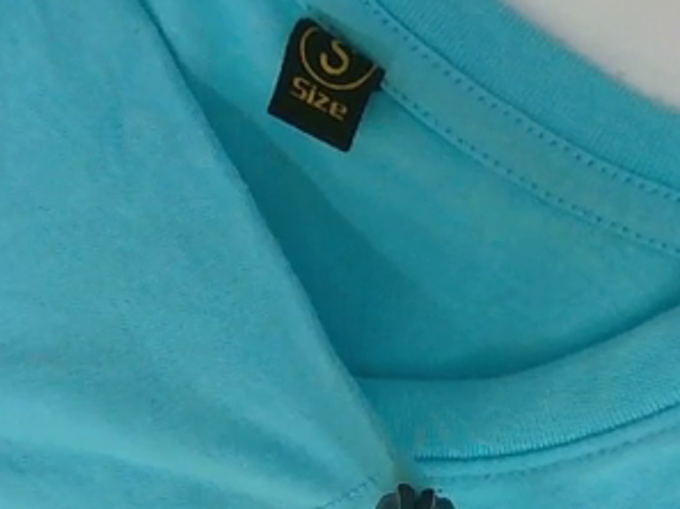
<question>Grasp planning: width of the size label?</question>
<answer>1.6 centimeters.</answer>
<question>What's the spatial distance between the ribbed collar near (662, 367) and the size label near (323, 81)?</question>
<answer>7.6 centimeters.</answer>
<question>Depth reading at the ribbed collar?</question>
<answer>15.8 centimeters.</answer>
